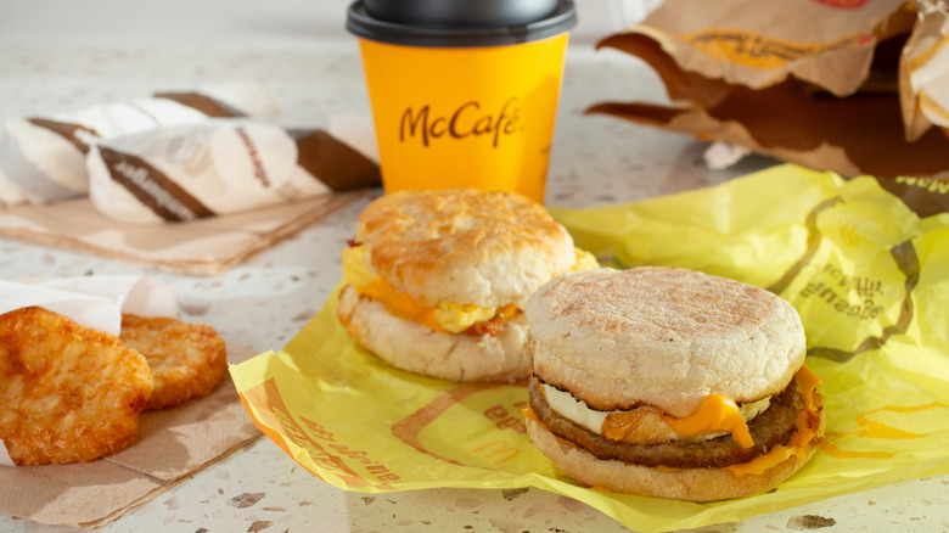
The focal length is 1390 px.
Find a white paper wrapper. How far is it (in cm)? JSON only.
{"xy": [228, 168], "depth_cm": 70.4}
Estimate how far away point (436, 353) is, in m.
0.54
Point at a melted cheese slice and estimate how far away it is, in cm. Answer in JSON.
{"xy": [764, 458], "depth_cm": 45.3}
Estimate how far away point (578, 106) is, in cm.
93.9
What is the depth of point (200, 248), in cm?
66.7
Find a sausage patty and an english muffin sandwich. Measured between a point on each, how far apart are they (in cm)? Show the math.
Sausage patty: pixel (679, 452), depth: about 44.8 cm
English muffin sandwich: pixel (670, 383), depth: about 44.5 cm
Offset across the image: about 2.3 cm
Depth offset = 44.8 - 44.5 = 0.3 cm
Total distance = sqrt(offset across the image^2 + depth offset^2) = sqrt(2.3^2 + 0.3^2) = 2.3 cm
